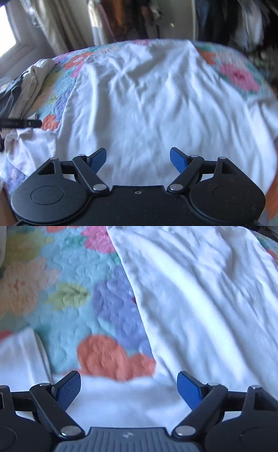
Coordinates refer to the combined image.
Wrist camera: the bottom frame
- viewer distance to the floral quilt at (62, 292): 0.276 m.
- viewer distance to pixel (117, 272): 0.311 m.
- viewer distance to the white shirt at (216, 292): 0.313 m.
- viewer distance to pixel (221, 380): 0.232 m.
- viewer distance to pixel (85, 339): 0.239 m.
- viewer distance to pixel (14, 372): 0.189 m.
